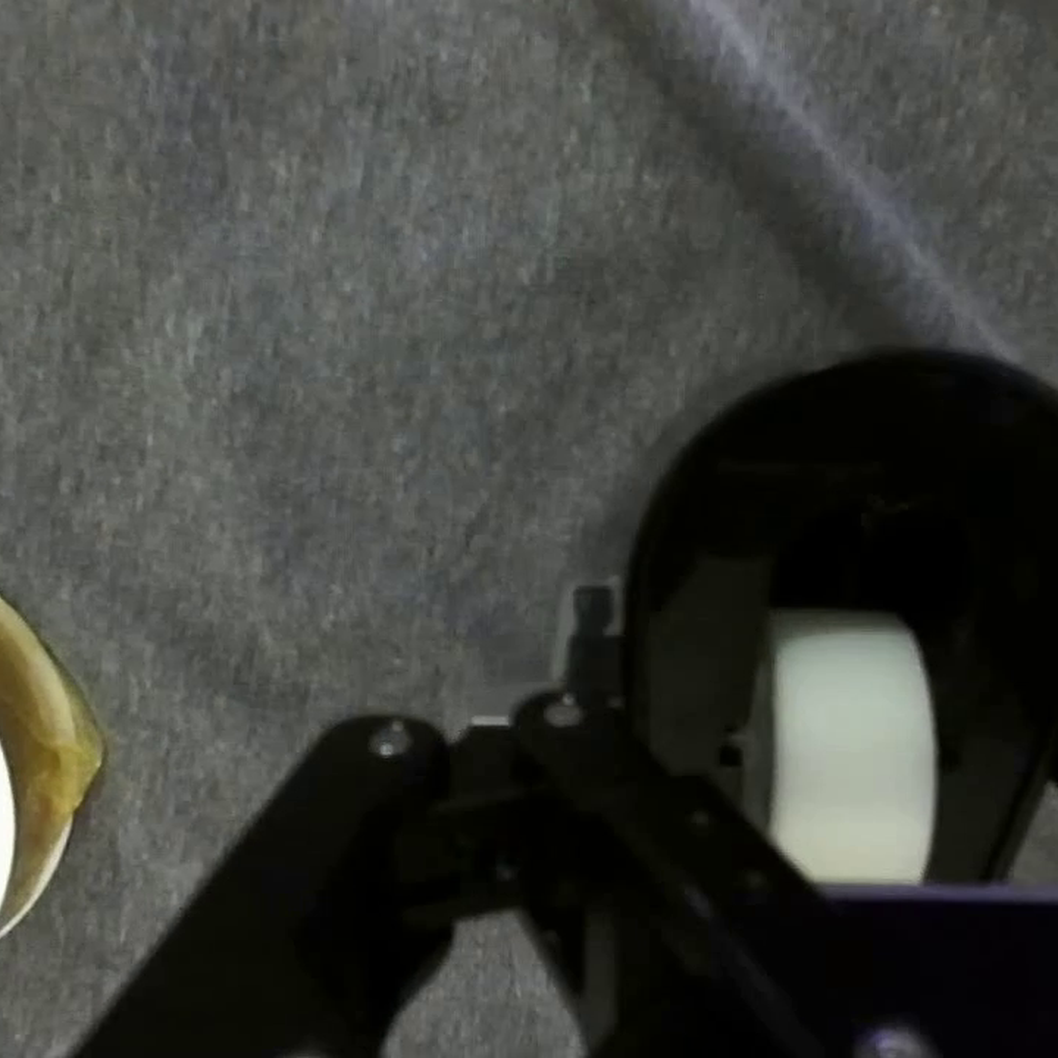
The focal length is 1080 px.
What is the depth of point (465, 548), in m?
0.216
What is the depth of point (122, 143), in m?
0.202
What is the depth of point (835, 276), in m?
0.204
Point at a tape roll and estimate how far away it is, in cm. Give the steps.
Position in the image: (844, 673)
Edges: (770, 747), (935, 747)
Span in the image = 935 - 770 = 165 px
Actual span ≈ 2.3 cm
Distance = focal length · actual span / span in the image = 1080 · 2.3 / 165 = 15.1 cm
